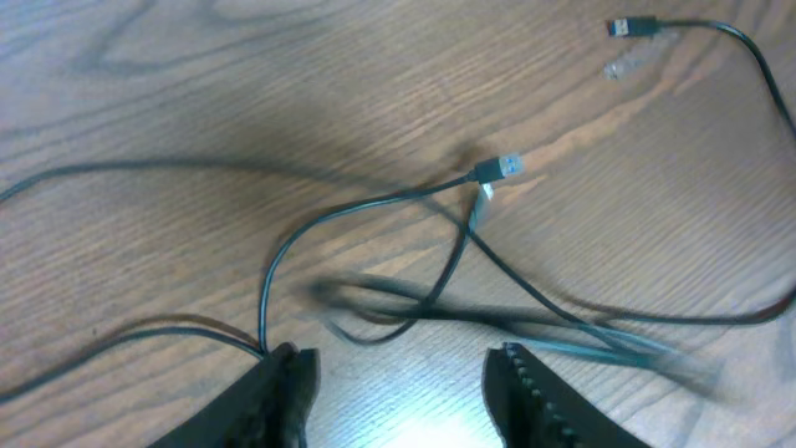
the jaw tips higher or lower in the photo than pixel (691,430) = higher
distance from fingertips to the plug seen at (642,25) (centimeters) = 38.3
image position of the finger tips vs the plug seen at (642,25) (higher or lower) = lower
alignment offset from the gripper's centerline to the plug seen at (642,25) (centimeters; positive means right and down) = (20.7, -7.4)
